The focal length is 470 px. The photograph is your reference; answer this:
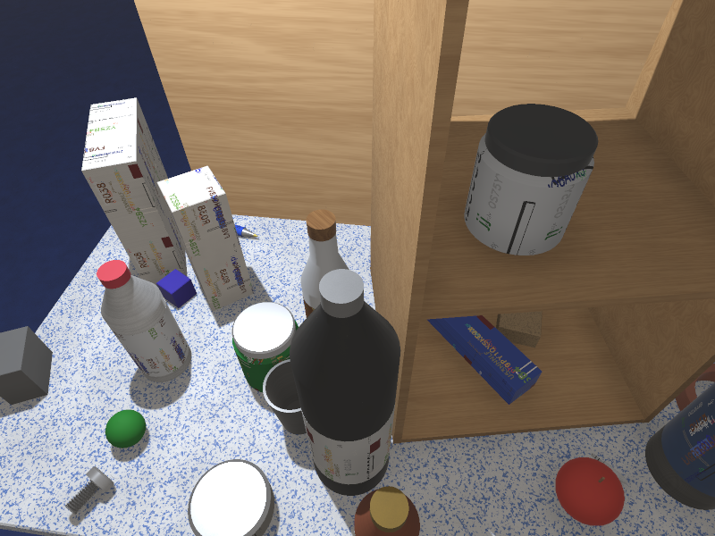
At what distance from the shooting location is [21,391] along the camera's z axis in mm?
578

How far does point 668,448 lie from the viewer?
49.5 cm

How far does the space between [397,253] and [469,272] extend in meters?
0.063

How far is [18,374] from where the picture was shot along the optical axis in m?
0.555

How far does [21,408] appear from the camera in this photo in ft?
1.923

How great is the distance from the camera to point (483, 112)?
90.5cm

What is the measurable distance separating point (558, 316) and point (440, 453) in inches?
10.44

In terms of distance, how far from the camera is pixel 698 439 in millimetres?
451

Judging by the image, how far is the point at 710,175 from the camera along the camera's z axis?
17.20 inches

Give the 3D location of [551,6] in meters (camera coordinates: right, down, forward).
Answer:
(0.315, -0.424, 0.755)

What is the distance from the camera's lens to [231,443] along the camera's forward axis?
1.817 feet

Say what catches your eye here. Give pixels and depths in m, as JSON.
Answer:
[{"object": "jar", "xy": [262, 339], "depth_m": 0.534}, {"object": "box", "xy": [131, 187], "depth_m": 0.586}, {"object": "bottle", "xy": [347, 384], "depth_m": 0.336}]

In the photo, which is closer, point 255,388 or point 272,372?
point 272,372

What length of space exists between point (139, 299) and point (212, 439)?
18.8 centimetres

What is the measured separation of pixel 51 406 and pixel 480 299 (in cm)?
55.2

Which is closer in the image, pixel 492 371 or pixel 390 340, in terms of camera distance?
pixel 390 340

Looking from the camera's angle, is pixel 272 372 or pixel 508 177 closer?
pixel 508 177

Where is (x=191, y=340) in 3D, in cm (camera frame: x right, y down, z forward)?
(-23.2, 10.2, 65.1)
